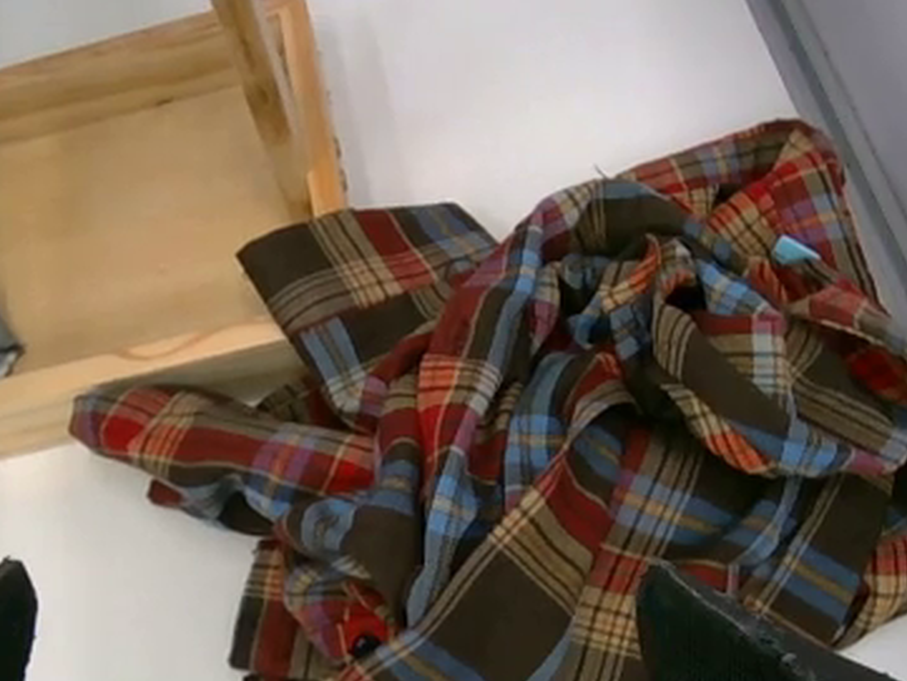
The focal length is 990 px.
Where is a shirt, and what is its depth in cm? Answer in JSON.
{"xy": [664, 378], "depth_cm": 38.3}
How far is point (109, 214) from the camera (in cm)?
58.8
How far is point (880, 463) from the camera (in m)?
0.388
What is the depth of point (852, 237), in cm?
43.8
